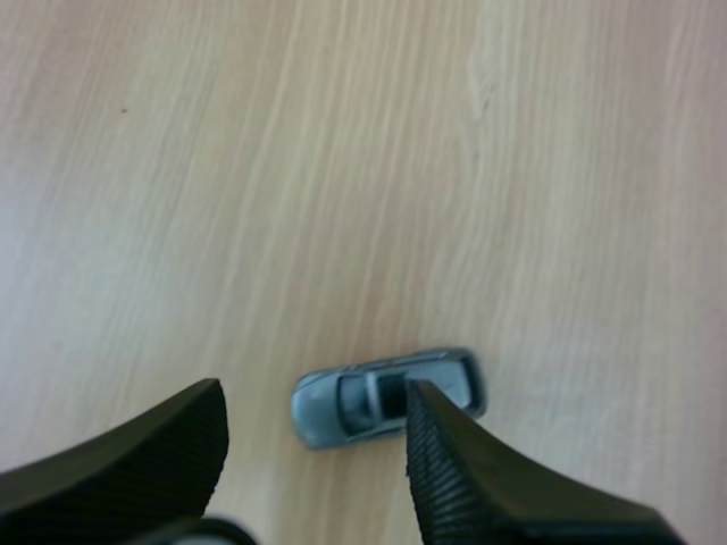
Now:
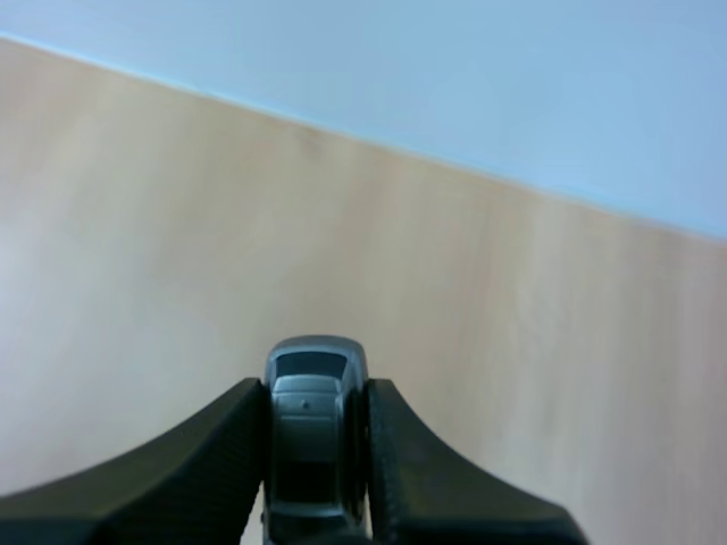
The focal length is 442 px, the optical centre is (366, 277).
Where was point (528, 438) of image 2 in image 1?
[465, 230]
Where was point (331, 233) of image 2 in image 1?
[213, 29]
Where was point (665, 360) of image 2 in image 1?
[624, 125]
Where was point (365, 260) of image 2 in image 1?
[257, 55]
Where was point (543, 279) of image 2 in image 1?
[474, 50]
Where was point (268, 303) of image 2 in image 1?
[148, 120]
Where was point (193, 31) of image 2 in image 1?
out of view
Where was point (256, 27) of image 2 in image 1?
out of view
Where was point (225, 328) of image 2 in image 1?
[101, 154]
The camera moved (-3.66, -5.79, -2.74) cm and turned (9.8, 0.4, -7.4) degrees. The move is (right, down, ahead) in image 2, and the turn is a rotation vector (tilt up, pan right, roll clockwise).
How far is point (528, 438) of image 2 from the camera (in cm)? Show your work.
In image 1: (465, 230)
Lens distortion: small
Corrected for the turn = (465, 230) rotated by (-9.8, -0.4, 7.4) degrees = (462, 319)
Parallax in y = 319 - 438 = -119 px
Pixels from centre = 319 - 277 = 42 px
Depth = (focal length × move down - pixels from centre × move ahead) / parallax = (442 × (-5.79) - 42 × (-2.74)) / (-119) = (-2559.18 - (-115.08)) / (-119) = -2444.1 / (-119) = 20.5 cm
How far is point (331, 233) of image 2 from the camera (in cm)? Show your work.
In image 1: (213, 29)
Lens distortion: small
Corrected for the turn = (213, 29) rotated by (-9.8, -0.4, 7.4) degrees = (248, 104)
Parallax in y = 104 - 233 = -129 px
Pixels from centre = 104 - 277 = -173 px
Depth = (focal length × move down - pixels from centre × move ahead) / parallax = (442 × (-5.79) - (-173) × (-2.74)) / (-129) = (-2559.18 - 474.02) / (-129) = -3033.2 / (-129) = 23.5 cm
